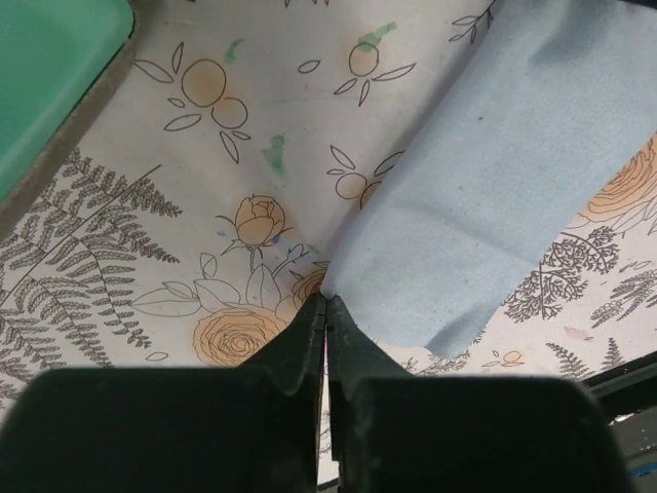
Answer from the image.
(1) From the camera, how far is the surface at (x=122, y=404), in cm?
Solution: 3.2 centimetres
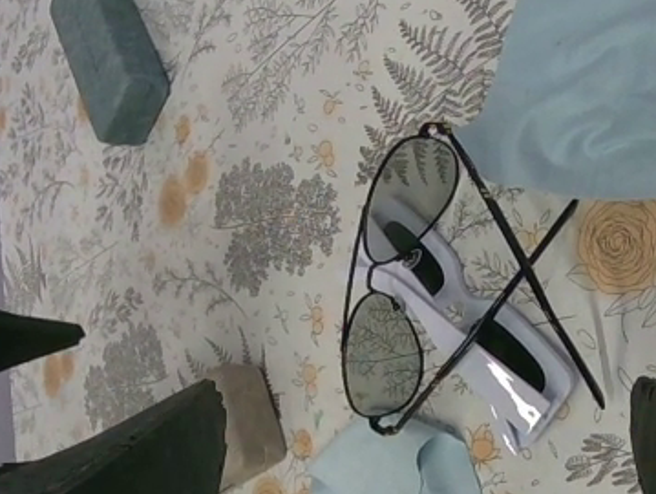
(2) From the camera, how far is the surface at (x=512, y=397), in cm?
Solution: 29.4 centimetres
